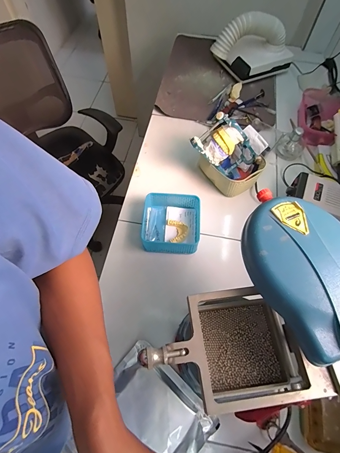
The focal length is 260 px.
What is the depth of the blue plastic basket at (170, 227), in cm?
61.9
